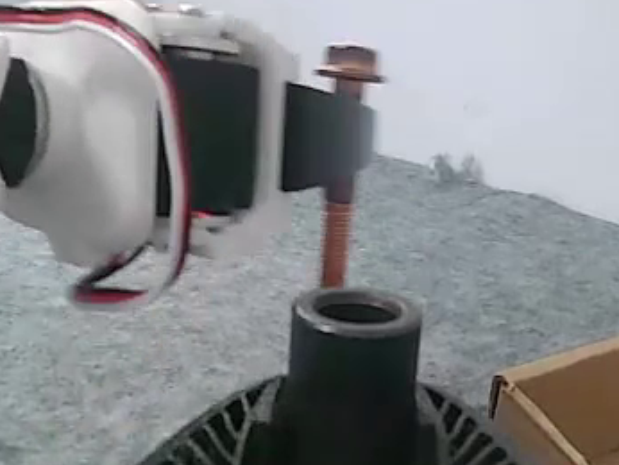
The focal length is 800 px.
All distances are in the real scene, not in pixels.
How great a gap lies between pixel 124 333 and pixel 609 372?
0.663ft

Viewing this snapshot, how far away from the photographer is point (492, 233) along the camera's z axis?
48.7cm

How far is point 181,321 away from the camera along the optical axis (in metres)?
0.367

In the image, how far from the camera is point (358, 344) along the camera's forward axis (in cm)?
10.7

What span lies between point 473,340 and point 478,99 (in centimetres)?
26.9

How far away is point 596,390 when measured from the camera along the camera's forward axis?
25.3cm

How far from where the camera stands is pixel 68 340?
0.347 m

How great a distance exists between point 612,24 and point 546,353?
24.7 centimetres

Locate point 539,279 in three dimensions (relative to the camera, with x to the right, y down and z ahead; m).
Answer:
(0.123, 0.026, 0.423)

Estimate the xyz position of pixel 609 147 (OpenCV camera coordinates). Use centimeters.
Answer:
(19.6, -5.6, 51.2)

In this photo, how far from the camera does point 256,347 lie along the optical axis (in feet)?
1.132

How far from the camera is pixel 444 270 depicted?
43.0cm

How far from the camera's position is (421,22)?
1.955 ft

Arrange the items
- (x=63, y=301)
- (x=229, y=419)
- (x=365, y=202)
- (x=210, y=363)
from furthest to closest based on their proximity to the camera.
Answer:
(x=365, y=202) → (x=63, y=301) → (x=210, y=363) → (x=229, y=419)

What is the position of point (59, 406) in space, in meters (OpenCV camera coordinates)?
(-0.089, 0.063, 0.301)

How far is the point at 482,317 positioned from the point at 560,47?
23.1 cm

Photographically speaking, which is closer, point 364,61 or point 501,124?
point 364,61

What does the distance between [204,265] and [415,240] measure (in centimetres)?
12.5

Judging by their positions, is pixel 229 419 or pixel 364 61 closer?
pixel 229 419

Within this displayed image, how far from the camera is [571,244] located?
47.5 centimetres

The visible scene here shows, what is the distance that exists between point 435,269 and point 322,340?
33.1 cm

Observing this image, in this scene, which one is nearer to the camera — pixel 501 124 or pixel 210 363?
pixel 210 363

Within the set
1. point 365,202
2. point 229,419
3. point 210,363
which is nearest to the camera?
point 229,419
